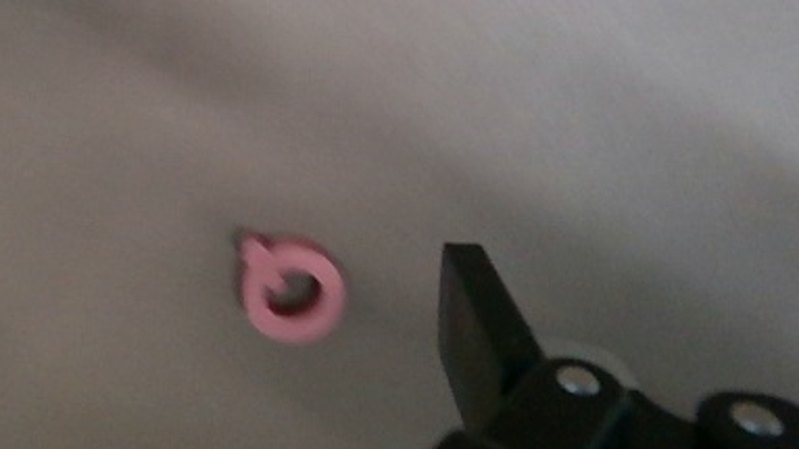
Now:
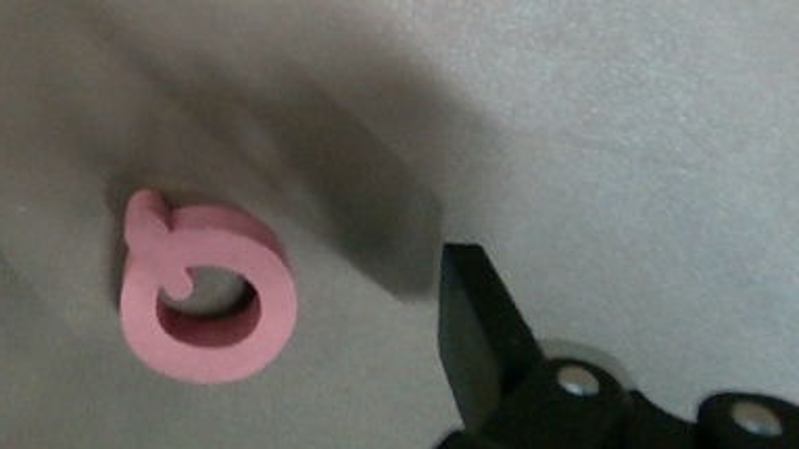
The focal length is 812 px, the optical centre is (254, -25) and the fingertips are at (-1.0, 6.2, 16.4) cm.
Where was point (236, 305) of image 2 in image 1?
[311, 291]
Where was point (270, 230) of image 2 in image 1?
[320, 243]
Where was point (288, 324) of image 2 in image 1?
[341, 294]
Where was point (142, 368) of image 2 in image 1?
[265, 339]
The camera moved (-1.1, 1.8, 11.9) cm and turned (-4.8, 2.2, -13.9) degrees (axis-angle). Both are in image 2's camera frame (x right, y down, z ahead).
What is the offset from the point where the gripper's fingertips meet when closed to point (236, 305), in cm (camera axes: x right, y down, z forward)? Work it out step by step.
Match in image 1: (311, 291)
Lens distortion: small
Without the rotation = (311, 291) rotated by (4.8, -2.2, 13.9) degrees = (212, 216)
Parallax in y = 216 − 305 = -89 px
Pixels from centre = 216 − (-25) = 241 px
Depth = (focal length × move down − pixels from centre × move ahead) ÷ parallax = (812 × 1.8 − 241 × 11.9) ÷ (-89) = (1461.6 − 2867.9) ÷ (-89) = -1406.3 ÷ (-89) = 15.8 cm
Right of the camera = (x − centre x) × depth ÷ focal length = (236 − 254) × 15.8 ÷ 812 = -0.4 cm
Down from the camera = (y − centre y) × depth ÷ focal length = (305 − (-25)) × 15.8 ÷ 812 = 6.4 cm
From the fingertips = (right, down, depth) − fingertips = (-0.4, 6.4, 15.8) − (-1.0, 6.2, 16.4) = (0.6, 0.2, -0.6) cm
Would closing now pinch that exact spot? yes
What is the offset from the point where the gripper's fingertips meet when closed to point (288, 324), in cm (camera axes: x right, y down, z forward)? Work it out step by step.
Match in image 1: (341, 294)
Lens distortion: small
Without the rotation = (341, 294) rotated by (4.8, -2.2, 13.9) degrees = (239, 225)
Parallax in y = 225 − 324 = -99 px
Pixels from centre = 225 − (-25) = 250 px
Depth = (focal length × move down − pixels from centre × move ahead) ÷ parallax = (812 × 1.8 − 250 × 11.9) ÷ (-99) = (1461.6 − 2975) ÷ (-99) = -1513.4 ÷ (-99) = 15.3 cm
Right of the camera = (x − centre x) × depth ÷ focal length = (288 − 254) × 15.3 ÷ 812 = 0.6 cm
Down from the camera = (y − centre y) × depth ÷ focal length = (324 − (-25)) × 15.3 ÷ 812 = 6.6 cm
From the fingertips = (right, down, depth) − fingertips = (0.6, 6.6, 15.3) − (-1.0, 6.2, 16.4) = (1.6, 0.4, -1.1) cm
Would closing now pinch that exact spot? yes
